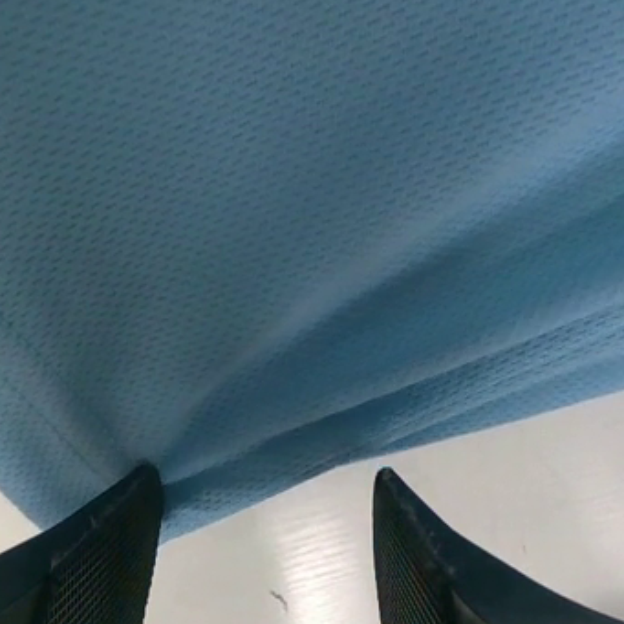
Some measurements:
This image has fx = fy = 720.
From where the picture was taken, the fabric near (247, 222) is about 11 cm away.
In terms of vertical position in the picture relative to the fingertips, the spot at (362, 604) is further down.
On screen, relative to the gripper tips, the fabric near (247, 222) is higher.
